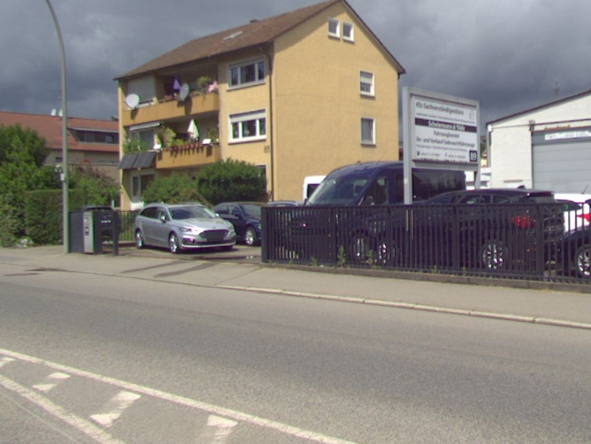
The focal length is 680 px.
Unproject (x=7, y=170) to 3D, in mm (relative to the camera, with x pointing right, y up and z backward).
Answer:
(-10558, 1911, -27378)

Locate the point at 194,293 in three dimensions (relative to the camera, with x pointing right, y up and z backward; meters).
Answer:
(-1.80, -1.26, -13.04)

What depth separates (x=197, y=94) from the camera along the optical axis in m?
38.5

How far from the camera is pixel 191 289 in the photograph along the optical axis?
13.7m

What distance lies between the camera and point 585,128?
30735 millimetres

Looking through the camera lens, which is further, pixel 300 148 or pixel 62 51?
pixel 300 148

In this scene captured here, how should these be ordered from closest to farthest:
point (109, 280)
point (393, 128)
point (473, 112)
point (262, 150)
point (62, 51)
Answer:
point (473, 112), point (109, 280), point (62, 51), point (262, 150), point (393, 128)

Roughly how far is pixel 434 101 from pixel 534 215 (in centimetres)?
400

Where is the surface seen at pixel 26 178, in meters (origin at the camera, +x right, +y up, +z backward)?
(-9.71, 1.59, -26.84)

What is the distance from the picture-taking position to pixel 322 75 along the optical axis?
3617 centimetres

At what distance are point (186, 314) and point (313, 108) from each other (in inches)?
1053

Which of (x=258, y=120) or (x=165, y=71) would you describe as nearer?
(x=258, y=120)

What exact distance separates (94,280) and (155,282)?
61.1 inches

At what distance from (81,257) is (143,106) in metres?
21.6

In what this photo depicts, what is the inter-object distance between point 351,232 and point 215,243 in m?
7.74

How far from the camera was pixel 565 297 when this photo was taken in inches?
387

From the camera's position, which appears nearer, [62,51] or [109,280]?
[109,280]

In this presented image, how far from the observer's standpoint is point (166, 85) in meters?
42.4

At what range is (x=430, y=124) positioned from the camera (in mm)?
13900

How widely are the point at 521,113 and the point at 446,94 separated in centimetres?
2079

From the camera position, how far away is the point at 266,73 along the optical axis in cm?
3442

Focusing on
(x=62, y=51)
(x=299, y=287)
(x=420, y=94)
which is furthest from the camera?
(x=62, y=51)

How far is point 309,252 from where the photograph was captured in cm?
1513
